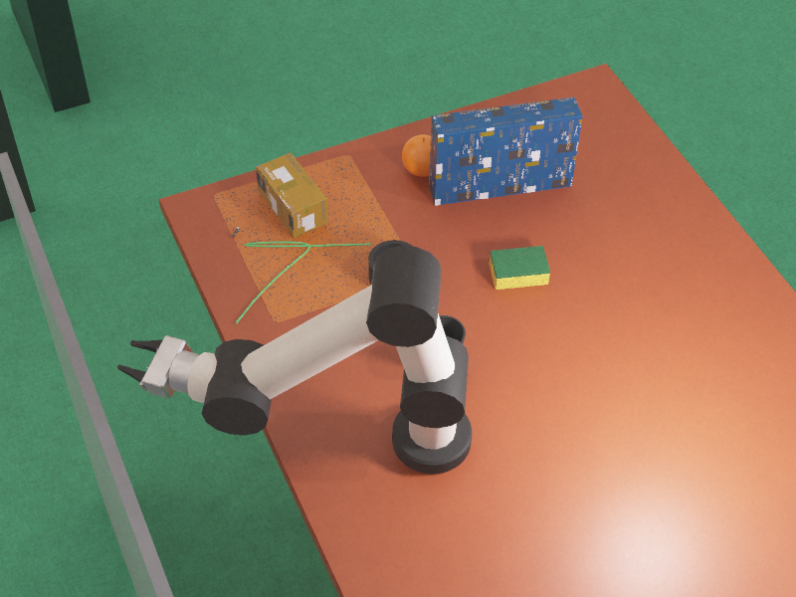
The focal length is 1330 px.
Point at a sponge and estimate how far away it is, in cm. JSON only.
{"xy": [519, 267], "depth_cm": 239.6}
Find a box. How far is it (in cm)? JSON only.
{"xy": [503, 150], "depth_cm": 246.3}
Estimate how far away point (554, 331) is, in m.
2.350
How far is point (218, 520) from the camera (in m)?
3.140
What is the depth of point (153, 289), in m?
3.589
